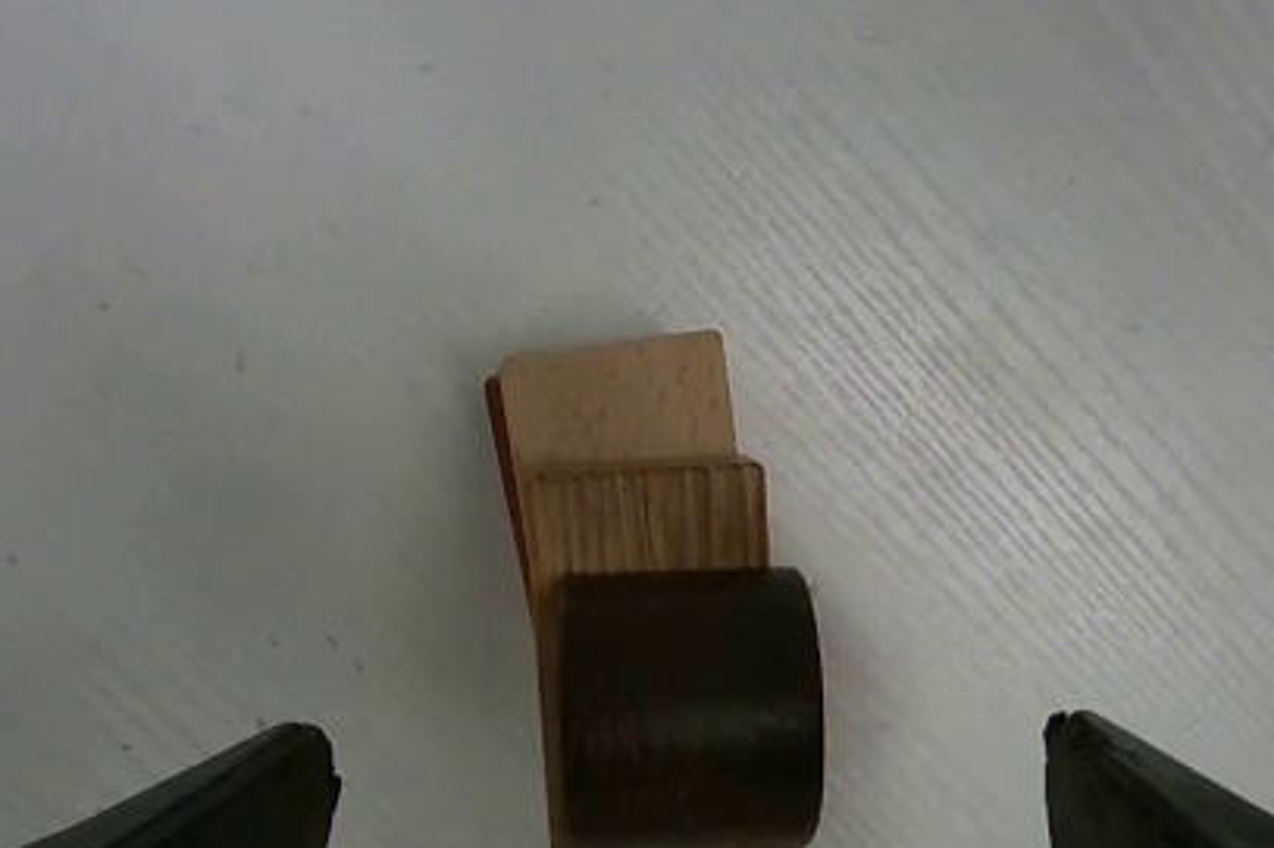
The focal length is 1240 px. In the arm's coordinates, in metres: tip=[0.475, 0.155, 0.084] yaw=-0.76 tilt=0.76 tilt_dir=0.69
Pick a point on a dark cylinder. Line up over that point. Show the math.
Dark cylinder: at (687, 715)
Spot straight below the gripper: (686, 734)
Offset right in the picture ≈ 0.000 m
Offset up in the picture ≈ 0.004 m
Picture right, in the arm's axes = (cos(yaw), sin(yaw)) = (cos(-0.76), sin(-0.76)) = (0.725, -0.689)
Picture up, in the arm's axes = (-sin(yaw), cos(yaw)) = (0.689, 0.725)
Move = offset right × picture right + offset up × picture up = 0.000 × (0.725, -0.689) + 0.004 × (0.689, 0.725) = (0.003, 0.003) m
Goal = tip + move = (0.475, 0.155) + (0.003, 0.003) = (0.478, 0.158) m
Length of the move = √(0.003² + 0.003²) = 0.004 m
Already lined up (within 0.02 m)? 0.004 < 0.02, so yes
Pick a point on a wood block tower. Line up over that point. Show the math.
Wood block tower: at (658, 470)
Spot straight below the gripper: (686, 734)
Offset right in the picture ≈ -0.002 m
Offset up in the picture ≈ 0.031 m
Picture right, in the arm's axes = (cos(yaw), sin(yaw)) = (cos(-0.76), sin(-0.76)) = (0.725, -0.689)
Picture up, in the arm's axes = (-sin(yaw), cos(yaw)) = (0.689, 0.725)
Move = offset right × picture right + offset up × picture up = -0.002 × (0.725, -0.689) + 0.031 × (0.689, 0.725) = (0.020, 0.024) m
Goal = tip + move = (0.475, 0.155) + (0.020, 0.024) = (0.495, 0.179) m
Length of the move = √(0.020² + 0.024²) = 0.031 m
Already lined up (within 0.02 m)? 0.031 ≥ 0.02, so no
